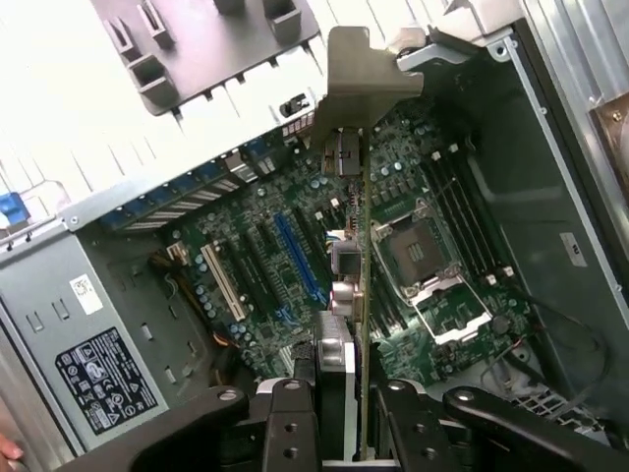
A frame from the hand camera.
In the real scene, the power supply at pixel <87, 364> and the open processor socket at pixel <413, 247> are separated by 0.314 meters, point to point.
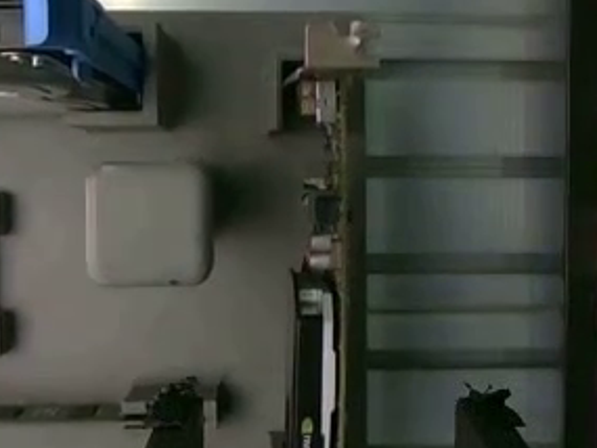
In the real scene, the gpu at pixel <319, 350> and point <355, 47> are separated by 0.098 meters, point to point.
